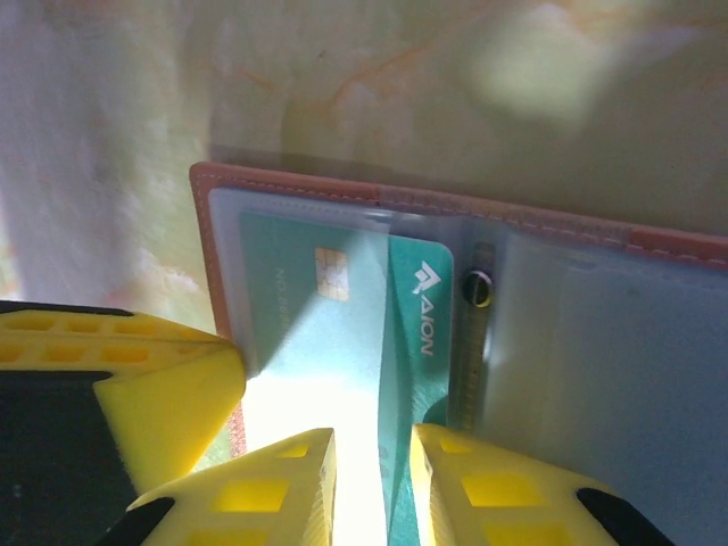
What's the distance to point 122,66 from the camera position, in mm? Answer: I'd estimate 129 millimeters.
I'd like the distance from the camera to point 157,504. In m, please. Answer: It's about 0.062 meters away.
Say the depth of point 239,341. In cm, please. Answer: I'd say 12.3 centimeters.
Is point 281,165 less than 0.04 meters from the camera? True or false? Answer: false
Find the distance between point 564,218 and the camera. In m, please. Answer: Looks like 0.069 meters.
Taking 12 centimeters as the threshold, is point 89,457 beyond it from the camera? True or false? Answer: false
